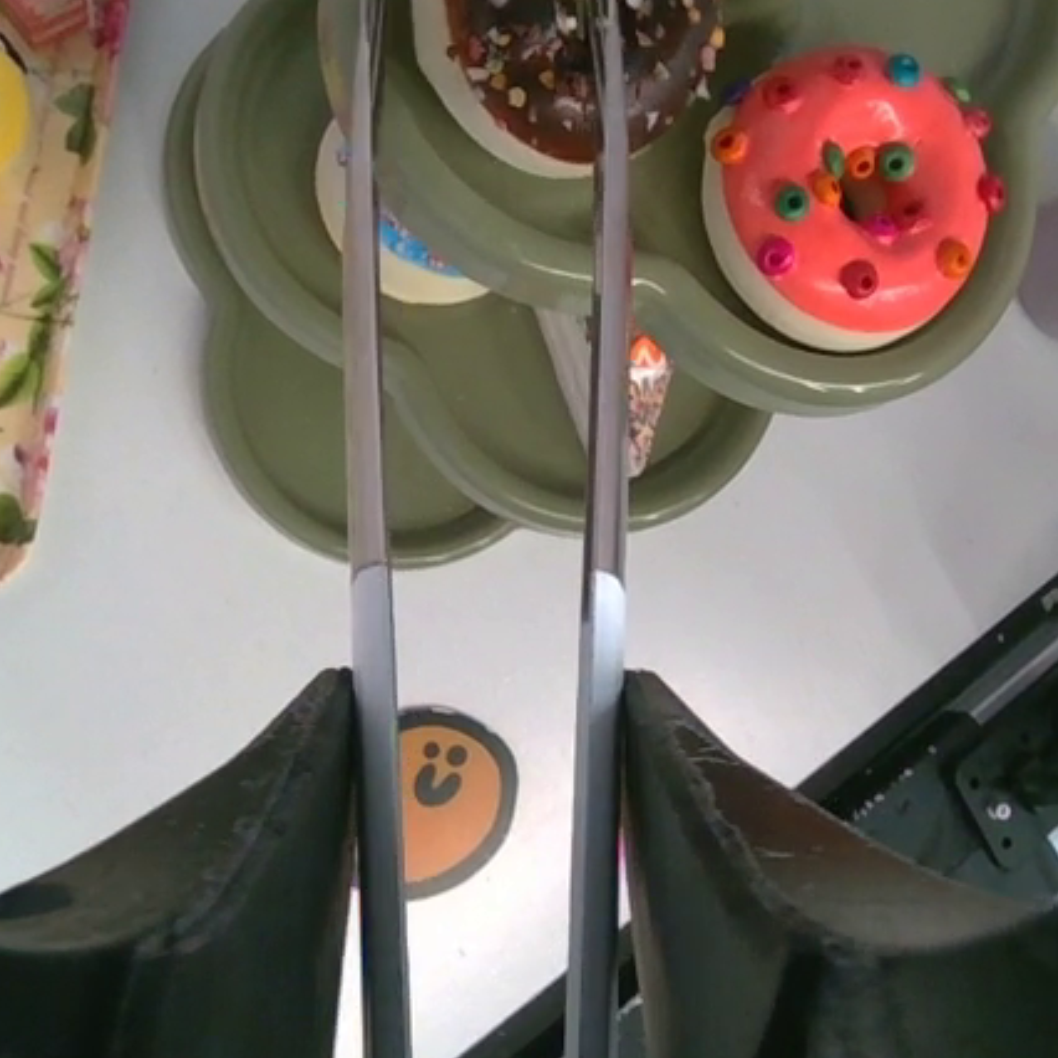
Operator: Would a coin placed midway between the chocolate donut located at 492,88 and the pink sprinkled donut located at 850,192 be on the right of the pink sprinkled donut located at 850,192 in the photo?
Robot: No.
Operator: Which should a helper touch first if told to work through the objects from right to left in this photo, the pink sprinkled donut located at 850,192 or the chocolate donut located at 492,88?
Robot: The pink sprinkled donut.
